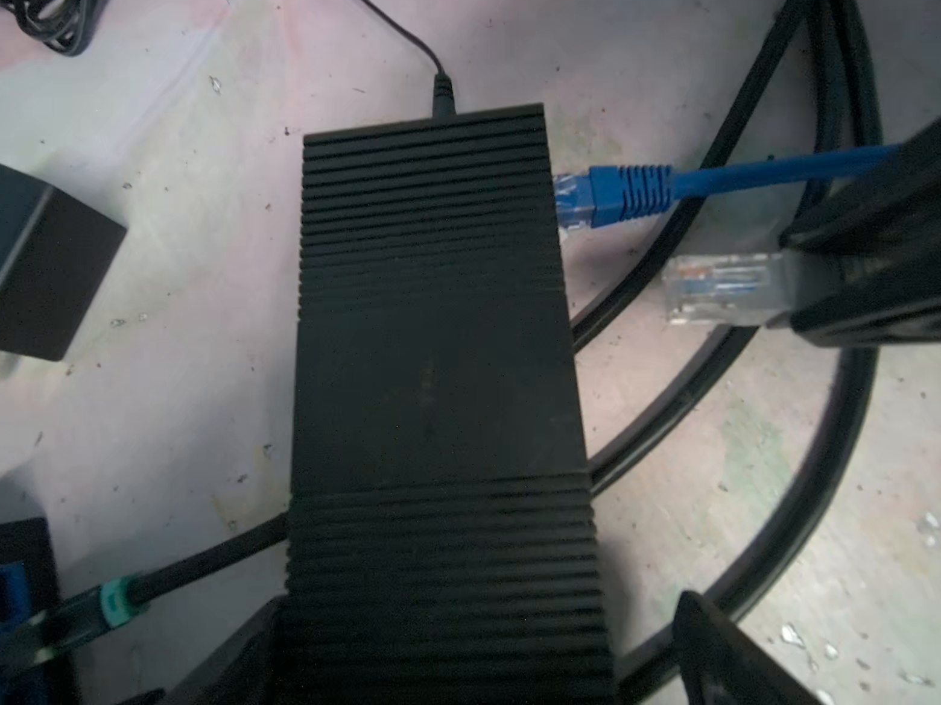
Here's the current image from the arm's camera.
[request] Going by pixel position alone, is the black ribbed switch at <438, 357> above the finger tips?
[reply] Yes
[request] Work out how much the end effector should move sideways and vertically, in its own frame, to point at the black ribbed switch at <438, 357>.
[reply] 0.9 cm to the left, then 4.9 cm up
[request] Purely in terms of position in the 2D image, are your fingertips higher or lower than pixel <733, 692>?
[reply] Higher
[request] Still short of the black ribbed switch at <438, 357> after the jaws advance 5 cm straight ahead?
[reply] No
